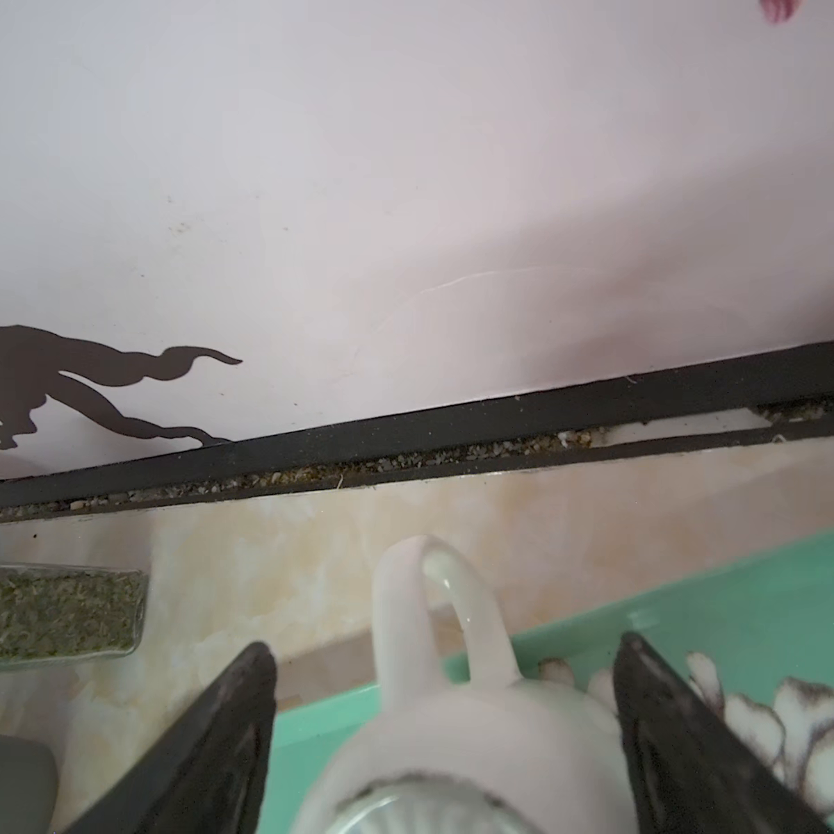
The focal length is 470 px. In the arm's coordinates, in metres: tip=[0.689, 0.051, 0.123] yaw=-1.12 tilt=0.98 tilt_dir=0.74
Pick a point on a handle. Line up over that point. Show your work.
Handle: pixel (411, 679)
Going straight down, the gripper lands at: (537, 651)
Error right in the image: about -0.011 m
Error up in the image: about -0.004 m
Image right, in the arm's axes = (cos(yaw), sin(yaw)) = (cos(-1.12), sin(-1.12)) = (0.436, -0.900)
Image up, in the arm's axes = (-sin(yaw), cos(yaw)) = (0.900, 0.436)
Move = error right * image right + error up * image up = -0.011 * (0.436, -0.900) + (-0.004) * (0.900, 0.436) = (-0.008, 0.008) m
Goal = tip + move = (0.689, 0.051) + (-0.008, 0.008) = (0.681, 0.059) m
Length of the move = sqrt((-0.008)^2 + 0.008^2) = 0.011 m
Lined up to begin with (within 0.02 m)? 0.011 < 0.02, so yes
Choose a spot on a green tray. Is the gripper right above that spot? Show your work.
Green tray: pixel (810, 612)
Going straight down, the gripper lands at: (537, 651)
Error right in the image: about 0.087 m
Error up in the image: about 0.010 m
Image right, in the arm's axes = (cos(yaw), sin(yaw)) = (cos(-1.12), sin(-1.12)) = (0.436, -0.900)
Image up, in the arm's axes = (-sin(yaw), cos(yaw)) = (0.900, 0.436)
Move = error right * image right + error up * image up = 0.087 * (0.436, -0.900) + 0.010 * (0.900, 0.436) = (0.047, -0.074) m
Goal = tip + move = (0.689, 0.051) + (0.047, -0.074) = (0.736, -0.023) m
Length of the move = sqrt(0.047^2 + (-0.074)^2) = 0.088 m
Lined up (within 0.02 m)? 0.088 >= 0.02, so no
